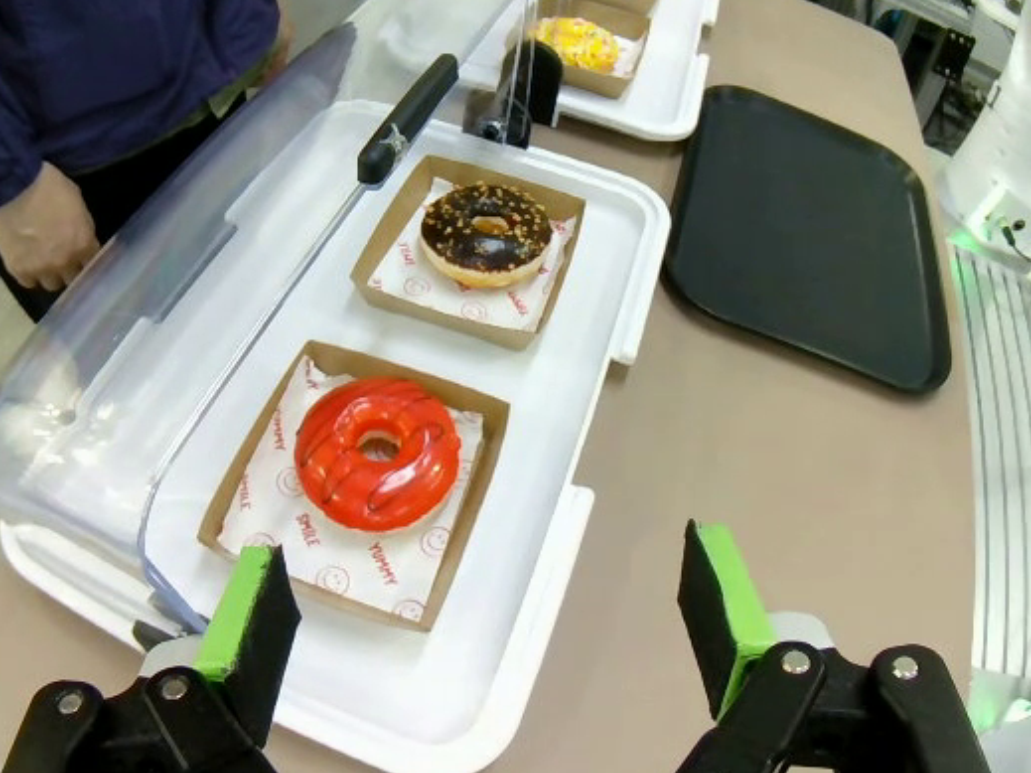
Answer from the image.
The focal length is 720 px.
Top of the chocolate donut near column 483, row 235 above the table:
36 mm.
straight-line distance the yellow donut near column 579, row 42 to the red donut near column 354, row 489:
518 mm.
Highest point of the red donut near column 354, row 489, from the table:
50 mm.
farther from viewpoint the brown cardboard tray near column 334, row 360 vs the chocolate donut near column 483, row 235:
The chocolate donut.
